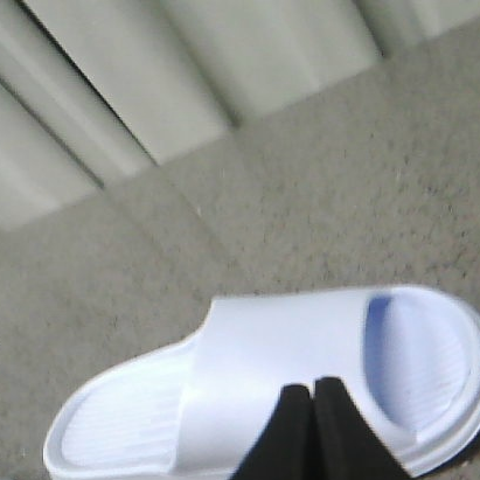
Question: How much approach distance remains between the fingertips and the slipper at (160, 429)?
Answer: 13 cm.

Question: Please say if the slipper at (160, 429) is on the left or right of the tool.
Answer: Left.

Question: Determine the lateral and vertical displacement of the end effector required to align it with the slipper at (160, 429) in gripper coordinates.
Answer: 7 cm to the left, 10 cm down.

